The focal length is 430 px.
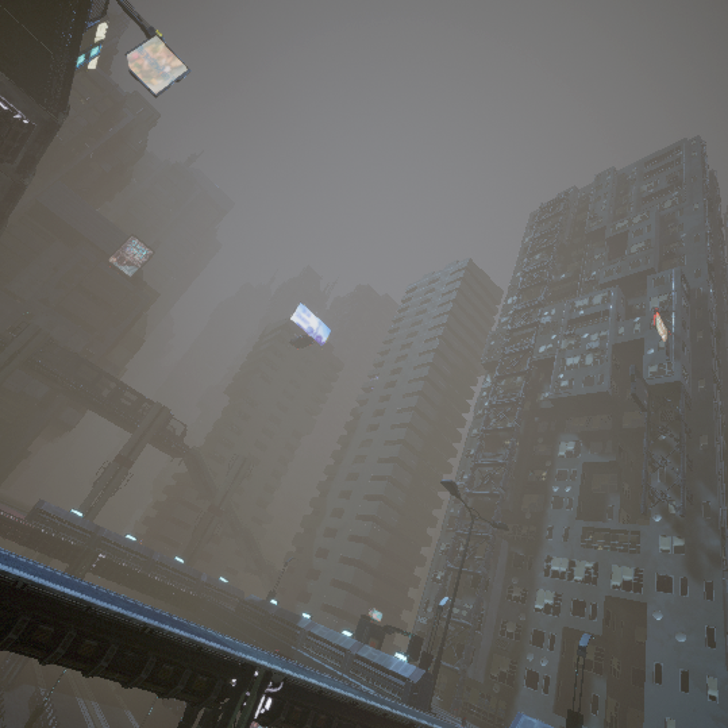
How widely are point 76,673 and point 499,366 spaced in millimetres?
61120

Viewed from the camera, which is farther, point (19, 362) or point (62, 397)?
point (62, 397)

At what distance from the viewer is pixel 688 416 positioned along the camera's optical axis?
125 ft

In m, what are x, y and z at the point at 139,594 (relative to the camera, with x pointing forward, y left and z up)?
(60.09, 31.49, -32.61)

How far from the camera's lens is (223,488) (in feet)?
203

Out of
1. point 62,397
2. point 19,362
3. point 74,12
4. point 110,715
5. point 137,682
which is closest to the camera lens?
point 137,682

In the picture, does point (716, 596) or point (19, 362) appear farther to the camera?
point (19, 362)

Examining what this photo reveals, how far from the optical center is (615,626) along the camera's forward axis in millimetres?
34044

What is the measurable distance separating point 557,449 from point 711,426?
13.2m

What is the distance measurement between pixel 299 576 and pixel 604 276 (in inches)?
2271

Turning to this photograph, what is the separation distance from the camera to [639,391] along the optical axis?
37.3 m

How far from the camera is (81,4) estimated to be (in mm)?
27443

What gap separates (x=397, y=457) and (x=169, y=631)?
5086 cm

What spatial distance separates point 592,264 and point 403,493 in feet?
136

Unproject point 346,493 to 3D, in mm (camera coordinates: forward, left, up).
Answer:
(66605, 2666, -20280)

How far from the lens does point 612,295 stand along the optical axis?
48678 millimetres

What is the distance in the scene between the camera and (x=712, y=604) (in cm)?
2898

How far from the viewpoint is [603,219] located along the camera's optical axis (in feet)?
202

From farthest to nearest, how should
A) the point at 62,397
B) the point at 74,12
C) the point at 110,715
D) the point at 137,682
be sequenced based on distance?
the point at 62,397 → the point at 110,715 → the point at 74,12 → the point at 137,682

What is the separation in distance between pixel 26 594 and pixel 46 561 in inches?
2228

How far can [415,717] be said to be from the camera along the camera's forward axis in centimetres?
2009

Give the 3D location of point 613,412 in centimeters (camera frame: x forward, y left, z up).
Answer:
(4321, -2523, -498)

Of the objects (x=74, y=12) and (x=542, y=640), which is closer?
(x=74, y=12)
